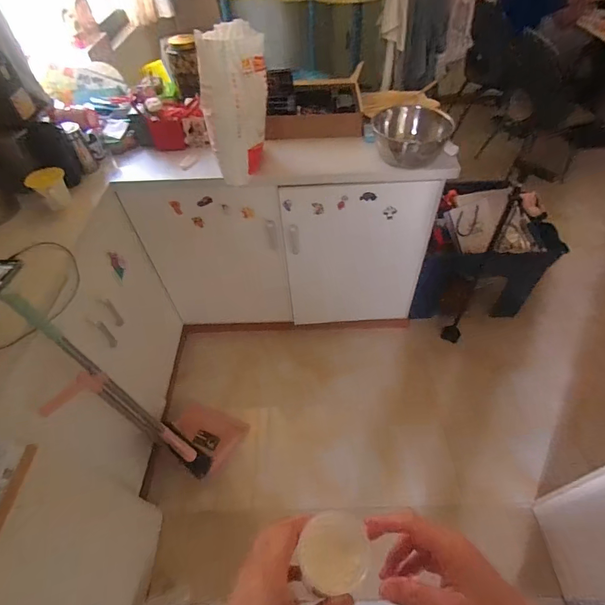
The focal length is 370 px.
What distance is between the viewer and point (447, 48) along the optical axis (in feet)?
6.04

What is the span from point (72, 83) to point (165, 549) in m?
1.71

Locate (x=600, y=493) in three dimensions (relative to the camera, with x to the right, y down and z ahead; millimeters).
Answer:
(859, 548, 1001)

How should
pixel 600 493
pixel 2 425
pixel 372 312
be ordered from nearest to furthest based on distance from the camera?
pixel 2 425, pixel 600 493, pixel 372 312

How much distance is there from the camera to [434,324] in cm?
178.4

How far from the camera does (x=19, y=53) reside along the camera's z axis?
109.6 cm

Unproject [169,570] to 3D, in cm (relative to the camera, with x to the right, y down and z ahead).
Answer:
(-45.9, 93.1, 125.5)

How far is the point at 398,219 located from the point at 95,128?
103.7cm

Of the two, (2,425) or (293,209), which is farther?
(293,209)

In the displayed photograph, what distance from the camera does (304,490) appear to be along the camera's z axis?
137.1 cm

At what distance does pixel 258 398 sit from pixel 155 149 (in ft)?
3.76

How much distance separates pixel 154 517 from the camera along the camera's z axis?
1.26m

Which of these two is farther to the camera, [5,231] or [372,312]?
[372,312]

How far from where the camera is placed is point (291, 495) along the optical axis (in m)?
1.38

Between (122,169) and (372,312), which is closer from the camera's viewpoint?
(122,169)

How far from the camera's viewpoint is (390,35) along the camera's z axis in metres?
1.62

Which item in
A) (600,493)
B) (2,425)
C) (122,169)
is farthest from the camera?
(122,169)

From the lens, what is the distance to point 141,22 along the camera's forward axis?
2112 mm

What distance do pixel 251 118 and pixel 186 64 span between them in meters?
0.44

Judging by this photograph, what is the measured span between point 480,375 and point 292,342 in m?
0.94

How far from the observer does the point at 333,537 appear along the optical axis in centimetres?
35.1

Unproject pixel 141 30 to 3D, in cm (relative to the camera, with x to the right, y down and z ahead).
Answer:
(-89.4, -151.5, 212.3)

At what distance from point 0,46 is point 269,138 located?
751mm
